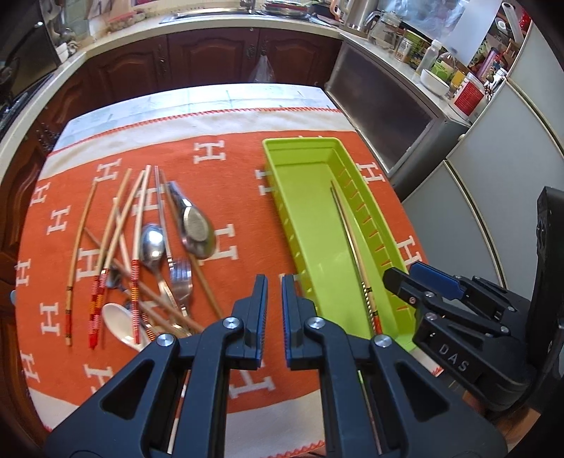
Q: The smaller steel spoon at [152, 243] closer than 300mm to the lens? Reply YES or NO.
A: YES.
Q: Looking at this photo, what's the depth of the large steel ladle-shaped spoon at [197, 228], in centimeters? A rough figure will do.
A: 22cm.
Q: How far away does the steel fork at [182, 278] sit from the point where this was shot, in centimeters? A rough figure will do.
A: 19cm.
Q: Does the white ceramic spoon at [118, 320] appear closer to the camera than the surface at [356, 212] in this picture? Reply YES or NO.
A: YES.
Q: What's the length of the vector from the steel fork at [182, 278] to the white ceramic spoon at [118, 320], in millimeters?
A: 86mm.
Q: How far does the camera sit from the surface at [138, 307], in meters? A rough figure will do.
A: 0.17m.
